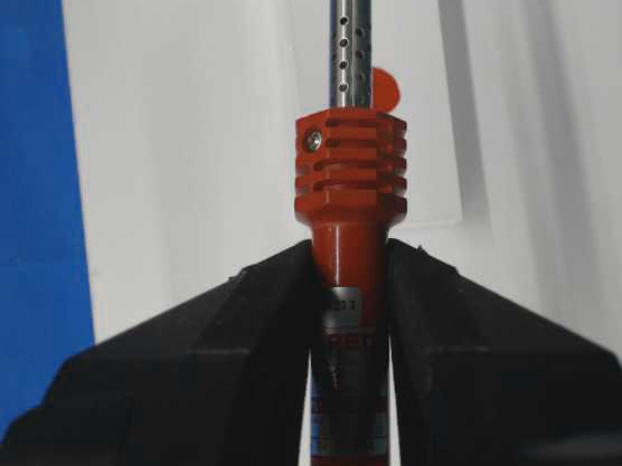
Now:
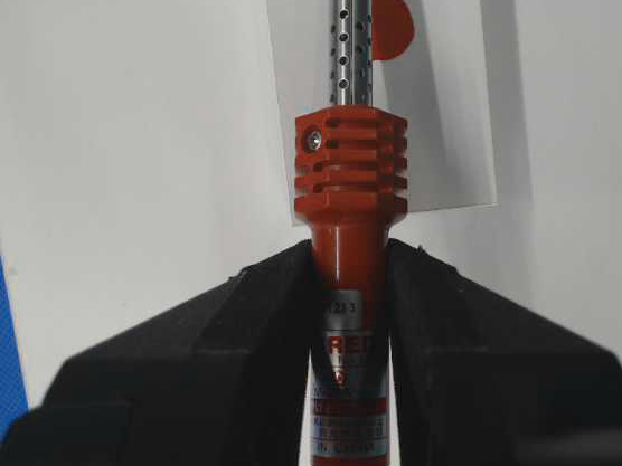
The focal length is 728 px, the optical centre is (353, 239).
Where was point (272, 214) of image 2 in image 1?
[293, 231]
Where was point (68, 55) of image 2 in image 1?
[146, 113]
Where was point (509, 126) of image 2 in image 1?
[472, 170]
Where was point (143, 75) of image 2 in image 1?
[201, 129]
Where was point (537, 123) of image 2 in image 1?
[493, 168]
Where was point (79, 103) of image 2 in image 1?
[152, 148]
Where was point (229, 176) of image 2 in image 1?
[262, 203]
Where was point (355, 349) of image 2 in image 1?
moved
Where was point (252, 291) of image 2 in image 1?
on the gripper
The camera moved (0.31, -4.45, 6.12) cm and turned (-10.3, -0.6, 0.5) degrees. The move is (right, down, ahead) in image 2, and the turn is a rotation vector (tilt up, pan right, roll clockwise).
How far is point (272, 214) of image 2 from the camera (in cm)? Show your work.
In image 1: (293, 231)
Lens distortion: small
Without the rotation = (293, 231) rotated by (10.3, 0.6, -0.5) degrees = (299, 99)
Shift in y = 99 − 214 = -115 px
Pixels from centre = 99 − 239 = -140 px
Depth = (focal length × move down − pixels from centre × move ahead) / shift = (728 × (-4.45) − (-140) × 6.12) / (-115) = (-3239.6 − (-856.8)) / (-115) = -2382.8 / (-115) = 20.7 cm
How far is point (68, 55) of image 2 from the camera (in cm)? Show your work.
In image 1: (146, 113)
Lens distortion: small
Without the rotation = (146, 113) rotated by (10.3, 0.6, -0.5) degrees = (143, -25)
Shift in y = -25 − 55 = -80 px
Pixels from centre = -25 − 239 = -264 px
Depth = (focal length × move down − pixels from centre × move ahead) / shift = (728 × (-4.45) − (-264) × 6.12) / (-80) = (-3239.6 − (-1615.68)) / (-80) = -1623.92 / (-80) = 20.3 cm
